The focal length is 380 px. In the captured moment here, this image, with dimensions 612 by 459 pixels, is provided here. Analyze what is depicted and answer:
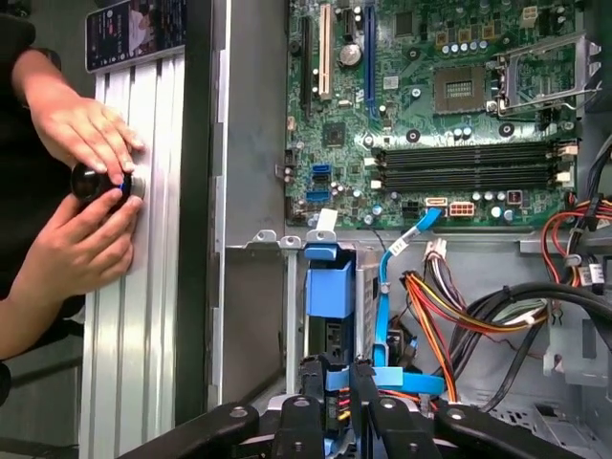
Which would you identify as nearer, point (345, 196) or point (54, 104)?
point (345, 196)

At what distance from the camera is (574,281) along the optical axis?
27.3 cm

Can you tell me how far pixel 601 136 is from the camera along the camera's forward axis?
0.302 m

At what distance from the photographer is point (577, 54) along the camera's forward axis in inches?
11.01

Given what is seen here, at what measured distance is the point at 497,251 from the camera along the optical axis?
1.060 ft

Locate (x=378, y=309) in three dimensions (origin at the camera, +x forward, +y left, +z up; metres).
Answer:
(0.281, -0.054, -0.056)

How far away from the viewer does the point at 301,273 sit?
0.745ft

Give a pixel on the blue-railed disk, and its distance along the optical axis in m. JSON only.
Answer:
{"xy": [331, 286], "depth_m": 0.212}

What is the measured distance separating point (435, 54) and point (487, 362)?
0.276 m

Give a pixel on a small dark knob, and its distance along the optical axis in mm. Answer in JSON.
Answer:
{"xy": [91, 182], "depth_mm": 414}

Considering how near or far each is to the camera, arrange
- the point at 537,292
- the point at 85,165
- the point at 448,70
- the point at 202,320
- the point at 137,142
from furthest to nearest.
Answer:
1. the point at 137,142
2. the point at 85,165
3. the point at 448,70
4. the point at 537,292
5. the point at 202,320

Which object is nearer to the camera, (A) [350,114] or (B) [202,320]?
(B) [202,320]

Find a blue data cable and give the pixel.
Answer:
(387,263)

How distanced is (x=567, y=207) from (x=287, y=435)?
30.1 centimetres

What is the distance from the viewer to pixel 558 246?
0.287m

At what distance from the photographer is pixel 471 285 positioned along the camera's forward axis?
329 mm

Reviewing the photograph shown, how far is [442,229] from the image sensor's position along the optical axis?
1.097 feet

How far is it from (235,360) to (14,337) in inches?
16.05

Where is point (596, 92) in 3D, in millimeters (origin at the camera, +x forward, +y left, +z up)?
(272, -211, 103)

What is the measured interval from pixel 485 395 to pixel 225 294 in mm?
248
